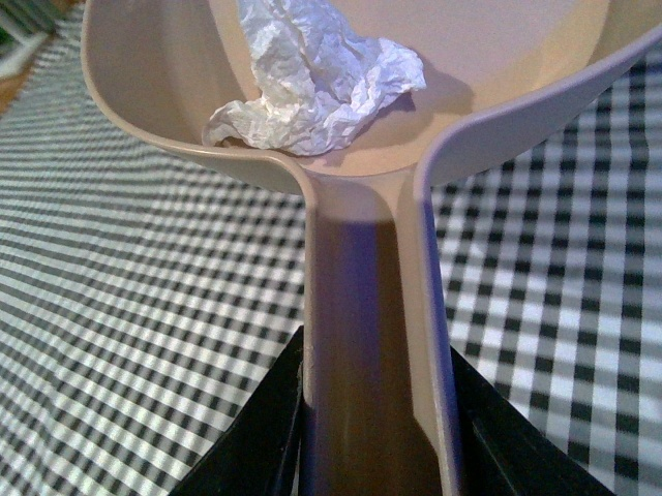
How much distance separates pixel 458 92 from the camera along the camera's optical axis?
0.534 feet

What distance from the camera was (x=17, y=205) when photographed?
0.68 m

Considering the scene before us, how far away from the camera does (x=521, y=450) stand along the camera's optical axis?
0.07m

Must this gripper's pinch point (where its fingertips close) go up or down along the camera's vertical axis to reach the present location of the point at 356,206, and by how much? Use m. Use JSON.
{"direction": "up", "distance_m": 0.034}

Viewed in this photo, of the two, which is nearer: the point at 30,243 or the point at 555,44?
the point at 555,44

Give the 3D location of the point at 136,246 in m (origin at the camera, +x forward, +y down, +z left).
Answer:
(0.484, -0.008, 0.229)

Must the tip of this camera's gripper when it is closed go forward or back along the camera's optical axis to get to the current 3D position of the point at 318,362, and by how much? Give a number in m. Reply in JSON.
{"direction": "back", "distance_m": 0.021}

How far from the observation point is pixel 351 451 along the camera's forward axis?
8.6 cm

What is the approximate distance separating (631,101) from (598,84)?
28.7 cm

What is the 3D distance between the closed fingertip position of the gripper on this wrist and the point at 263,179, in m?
0.05

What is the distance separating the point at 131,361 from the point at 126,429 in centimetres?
6.5

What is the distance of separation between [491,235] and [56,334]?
0.47 meters

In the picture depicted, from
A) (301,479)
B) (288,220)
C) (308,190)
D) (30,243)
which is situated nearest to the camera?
(301,479)

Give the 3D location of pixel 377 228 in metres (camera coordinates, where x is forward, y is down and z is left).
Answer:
(0.110, -0.006, -0.012)

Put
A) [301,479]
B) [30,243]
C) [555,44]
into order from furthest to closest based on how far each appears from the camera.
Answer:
[30,243], [555,44], [301,479]

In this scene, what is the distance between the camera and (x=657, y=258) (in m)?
0.25

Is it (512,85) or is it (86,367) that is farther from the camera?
(86,367)

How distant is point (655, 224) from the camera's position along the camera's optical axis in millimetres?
255

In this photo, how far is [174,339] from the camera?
381mm

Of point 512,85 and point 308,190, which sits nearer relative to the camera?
point 308,190

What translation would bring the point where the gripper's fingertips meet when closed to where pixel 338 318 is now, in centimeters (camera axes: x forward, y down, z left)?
(-0.8, -0.7, 0.7)

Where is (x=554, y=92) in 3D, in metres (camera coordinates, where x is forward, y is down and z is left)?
(0.082, -0.032, -0.045)

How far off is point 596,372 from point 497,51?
0.598ft

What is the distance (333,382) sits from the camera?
0.277ft

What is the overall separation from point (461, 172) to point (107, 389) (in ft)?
1.30

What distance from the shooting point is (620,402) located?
0.22 meters

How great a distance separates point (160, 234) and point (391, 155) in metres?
0.39
